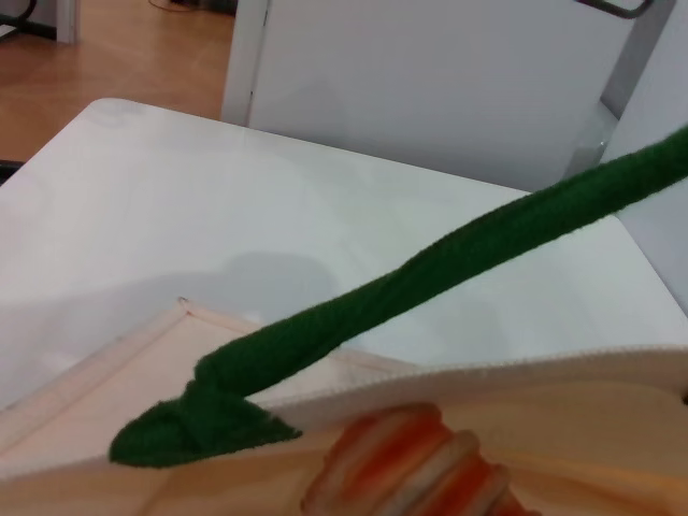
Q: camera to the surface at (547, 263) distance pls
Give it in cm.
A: 62.1 cm.
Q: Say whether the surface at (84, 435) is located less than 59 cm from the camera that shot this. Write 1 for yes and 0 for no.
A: 1
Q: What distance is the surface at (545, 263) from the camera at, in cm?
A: 62.1 cm.
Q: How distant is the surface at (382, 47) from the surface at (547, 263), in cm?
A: 28.9 cm.
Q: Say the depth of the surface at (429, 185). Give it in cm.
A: 70.2 cm.
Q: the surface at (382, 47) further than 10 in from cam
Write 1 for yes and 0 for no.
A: 1
